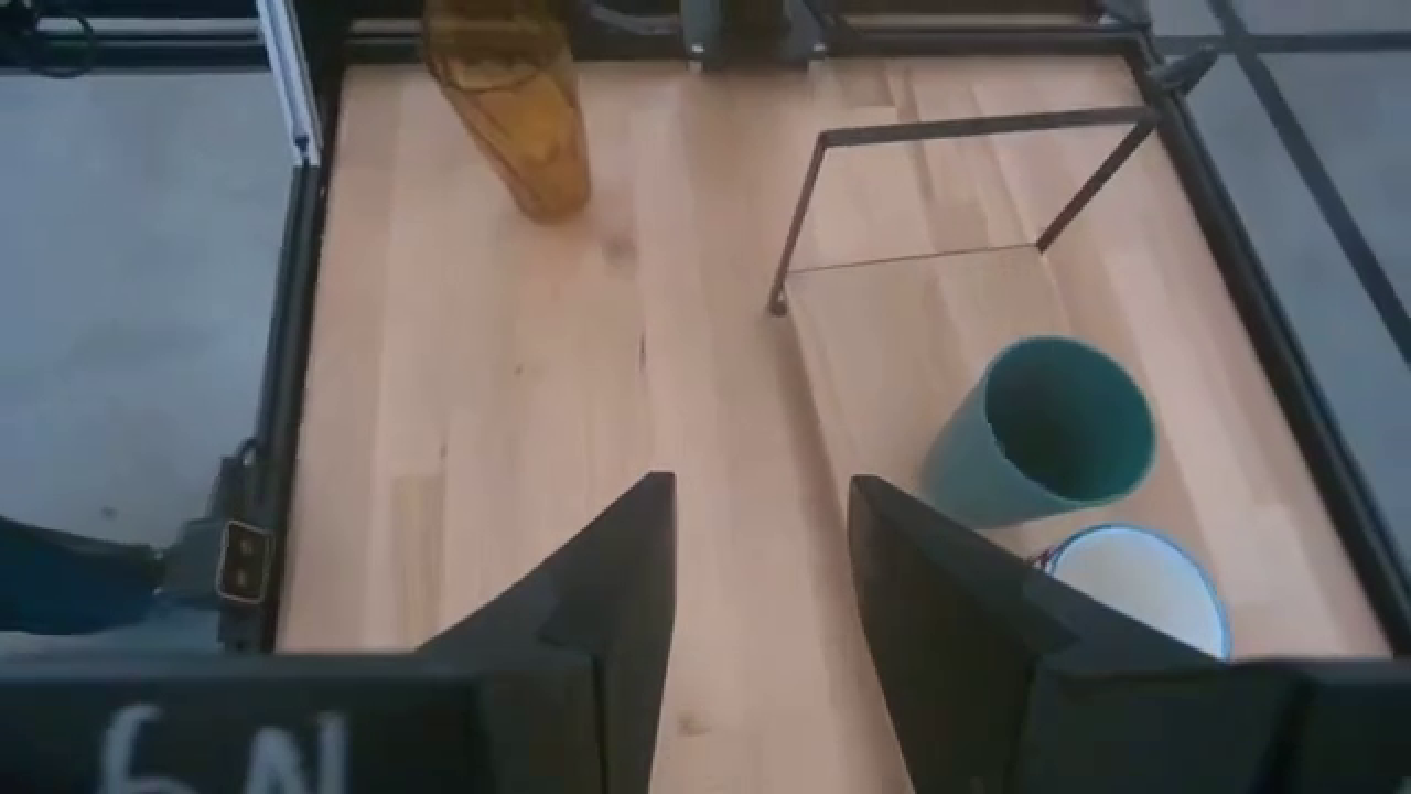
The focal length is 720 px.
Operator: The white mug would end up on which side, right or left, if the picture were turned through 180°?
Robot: Left.
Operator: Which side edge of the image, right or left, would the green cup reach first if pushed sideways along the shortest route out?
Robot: Right.
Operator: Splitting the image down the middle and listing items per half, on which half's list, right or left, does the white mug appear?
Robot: Right.
